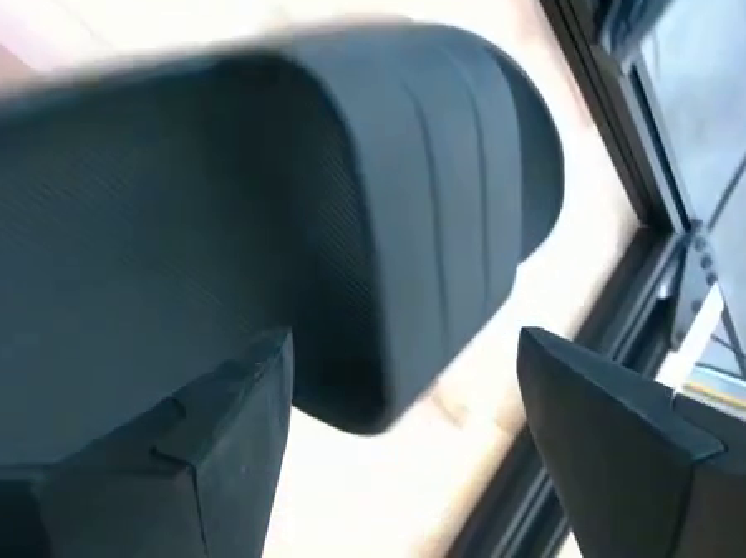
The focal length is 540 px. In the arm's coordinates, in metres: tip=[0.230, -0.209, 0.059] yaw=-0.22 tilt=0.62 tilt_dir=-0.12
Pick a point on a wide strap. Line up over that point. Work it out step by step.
Wide strap: at (337, 211)
Going straight down, the gripper lands at: (318, 290)
Error right in the image ≈ 0.003 m
Error up in the image ≈ 0.021 m
Image right, in the arm's axes = (cos(yaw), sin(yaw)) = (cos(-0.22), sin(-0.22)) = (0.976, -0.218)
Image up, in the arm's axes = (-sin(yaw), cos(yaw)) = (0.218, 0.976)
Move = error right * image right + error up * image up = 0.003 * (0.976, -0.218) + 0.021 * (0.218, 0.976) = (0.008, 0.020) m
New position = tip + move = (0.230, -0.209) + (0.008, 0.020) = (0.238, -0.189) m
Distance to move = sqrt(0.008^2 + 0.020^2) = 0.022 m
Lined up to begin with (within 0.02 m)? 0.022 >= 0.02, so no
